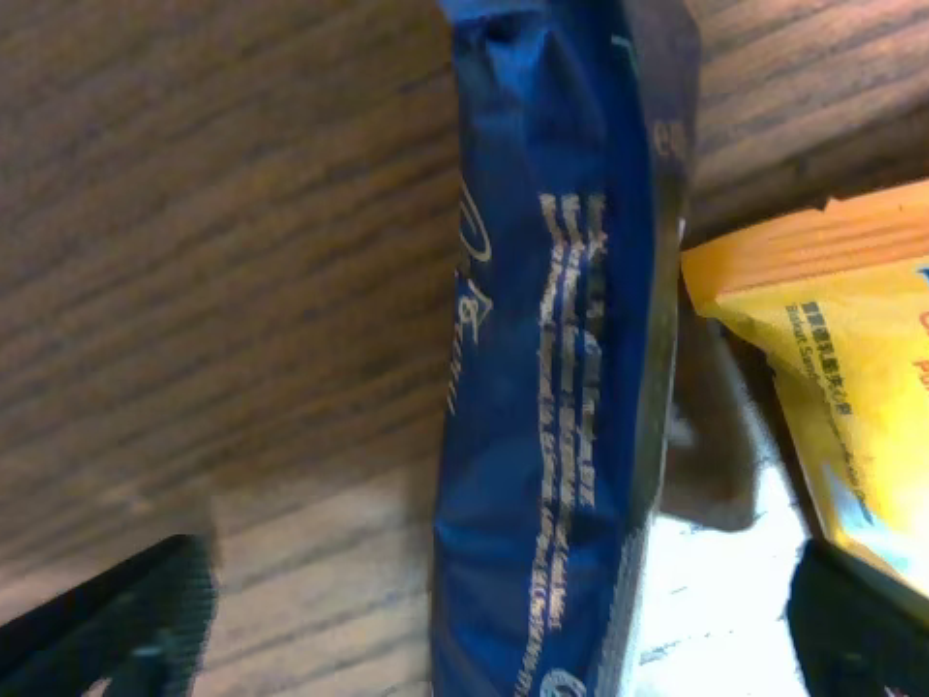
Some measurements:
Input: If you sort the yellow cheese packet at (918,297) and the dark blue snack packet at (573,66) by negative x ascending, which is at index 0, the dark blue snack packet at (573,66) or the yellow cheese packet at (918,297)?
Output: the yellow cheese packet
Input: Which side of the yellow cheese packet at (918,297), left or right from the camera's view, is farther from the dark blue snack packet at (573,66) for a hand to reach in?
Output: right
